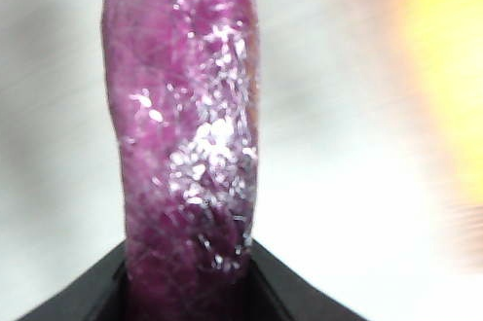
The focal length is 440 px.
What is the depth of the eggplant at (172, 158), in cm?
9.0
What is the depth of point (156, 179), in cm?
8.6
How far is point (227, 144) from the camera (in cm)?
8.6
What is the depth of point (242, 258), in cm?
9.7
